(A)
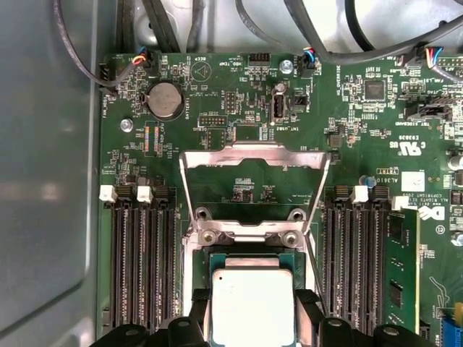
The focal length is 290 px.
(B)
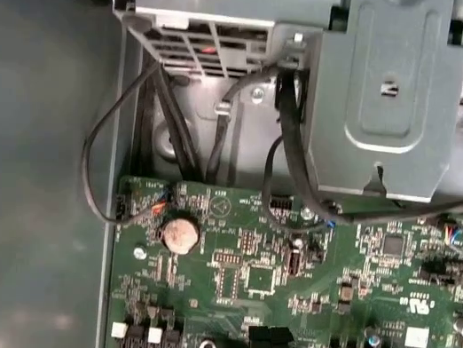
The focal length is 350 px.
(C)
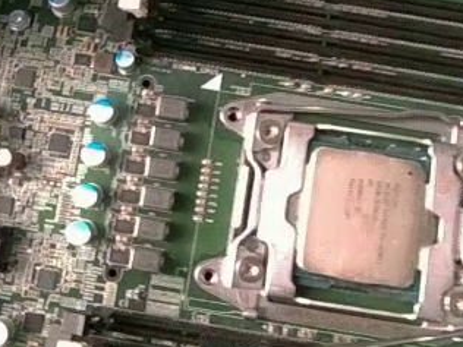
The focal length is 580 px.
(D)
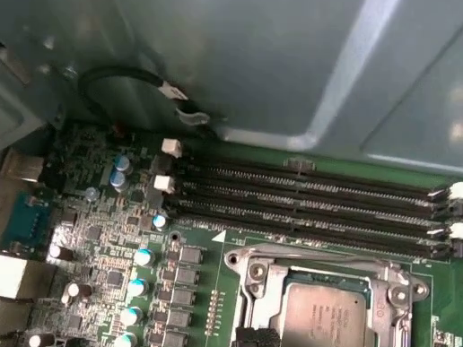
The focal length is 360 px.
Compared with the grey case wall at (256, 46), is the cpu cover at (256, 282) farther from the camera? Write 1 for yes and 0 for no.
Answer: 1
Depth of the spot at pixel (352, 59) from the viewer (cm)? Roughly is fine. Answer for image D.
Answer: About 13 cm.
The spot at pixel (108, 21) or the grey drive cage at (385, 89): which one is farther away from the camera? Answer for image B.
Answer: The spot at pixel (108, 21).
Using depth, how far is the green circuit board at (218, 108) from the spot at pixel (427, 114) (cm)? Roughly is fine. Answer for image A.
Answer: About 12 cm.
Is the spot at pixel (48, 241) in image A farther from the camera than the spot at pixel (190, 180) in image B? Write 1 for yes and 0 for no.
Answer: 0
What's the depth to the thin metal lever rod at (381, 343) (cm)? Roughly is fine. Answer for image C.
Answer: About 20 cm.
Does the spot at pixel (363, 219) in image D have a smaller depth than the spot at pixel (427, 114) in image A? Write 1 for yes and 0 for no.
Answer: 0
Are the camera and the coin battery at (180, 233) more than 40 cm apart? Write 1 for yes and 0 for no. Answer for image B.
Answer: 0
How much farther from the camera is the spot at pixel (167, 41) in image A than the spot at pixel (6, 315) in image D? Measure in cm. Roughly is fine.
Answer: 3 cm.
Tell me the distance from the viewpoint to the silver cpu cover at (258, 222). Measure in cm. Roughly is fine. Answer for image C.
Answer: About 20 cm.
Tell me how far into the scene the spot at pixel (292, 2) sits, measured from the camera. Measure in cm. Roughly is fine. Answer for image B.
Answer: About 12 cm.
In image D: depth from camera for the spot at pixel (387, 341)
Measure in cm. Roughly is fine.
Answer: About 16 cm.
